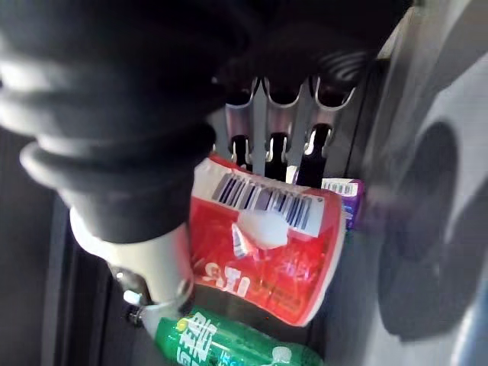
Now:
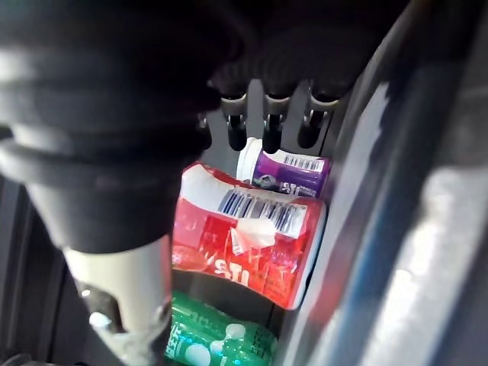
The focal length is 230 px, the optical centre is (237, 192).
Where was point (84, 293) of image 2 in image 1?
on the gripper
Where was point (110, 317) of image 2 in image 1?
on the gripper
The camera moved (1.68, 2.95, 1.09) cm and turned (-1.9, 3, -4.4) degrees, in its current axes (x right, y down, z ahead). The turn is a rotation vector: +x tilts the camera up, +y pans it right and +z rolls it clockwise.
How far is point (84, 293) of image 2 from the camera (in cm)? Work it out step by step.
Same point in image 1: it moves with the camera, so can't triangulate
Estimated depth: about 7.0 cm
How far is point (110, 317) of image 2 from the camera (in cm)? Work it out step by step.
Same point in image 1: it moves with the camera, so can't triangulate
Estimated depth: about 7.3 cm
